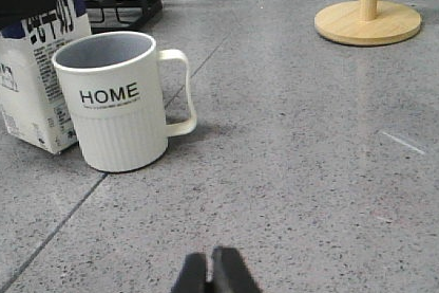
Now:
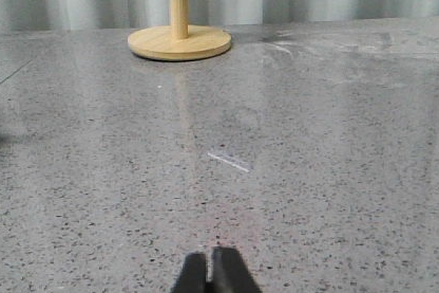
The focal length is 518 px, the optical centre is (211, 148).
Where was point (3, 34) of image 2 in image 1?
[198, 3]
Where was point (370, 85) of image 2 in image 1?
out of view
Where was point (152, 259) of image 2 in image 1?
[342, 273]
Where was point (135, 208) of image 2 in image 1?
[325, 219]
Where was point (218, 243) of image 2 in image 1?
[402, 268]
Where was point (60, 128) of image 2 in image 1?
[256, 121]
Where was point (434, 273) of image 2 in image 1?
out of view
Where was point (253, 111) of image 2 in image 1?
out of view
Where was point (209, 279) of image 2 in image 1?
on the gripper
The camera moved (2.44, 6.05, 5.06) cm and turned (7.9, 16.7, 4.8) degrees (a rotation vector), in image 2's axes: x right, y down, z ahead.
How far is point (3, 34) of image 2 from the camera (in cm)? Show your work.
In image 1: (198, 3)
Lens distortion: small
With the camera's turn undone = (198, 3) rotated by (-7.9, -16.7, -4.8) degrees = (34, 80)
Disparity in y = 80 - 34 = 46 px
Pixels from centre = 80 - 148 = -68 px
Depth = (focal length * move down - pixels from centre * move ahead) / disparity = (518 * 6.05 - (-68) * 5.06) / 46 = (3133.9 - (-344.08)) / 46 = 3477.98 / 46 = 75.6 cm
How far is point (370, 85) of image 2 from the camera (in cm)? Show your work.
In image 1: out of view, so can't triangulate
Depth: about 49.3 cm
